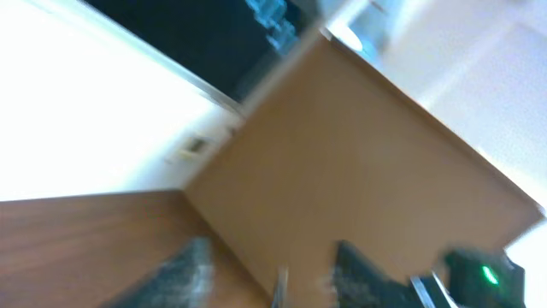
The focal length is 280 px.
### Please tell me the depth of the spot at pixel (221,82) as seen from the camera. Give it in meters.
0.855 m

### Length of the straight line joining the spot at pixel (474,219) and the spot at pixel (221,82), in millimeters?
856 mm

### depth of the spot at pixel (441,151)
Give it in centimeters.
84.0 cm

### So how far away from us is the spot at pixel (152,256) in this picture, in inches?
27.1 in

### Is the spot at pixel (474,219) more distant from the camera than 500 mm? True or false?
true

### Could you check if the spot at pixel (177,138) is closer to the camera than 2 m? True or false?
true

